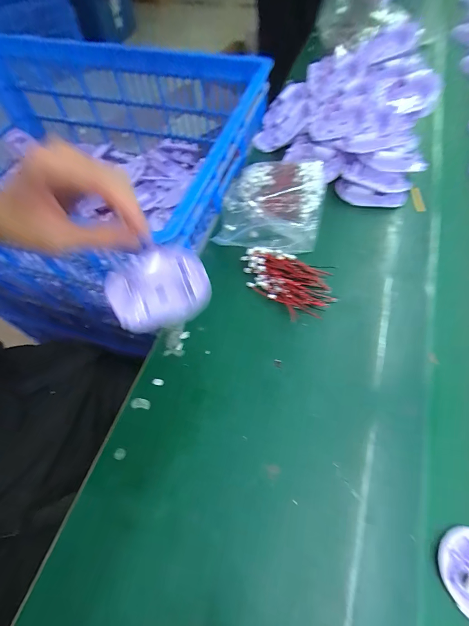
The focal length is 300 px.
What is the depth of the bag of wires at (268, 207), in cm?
43.3
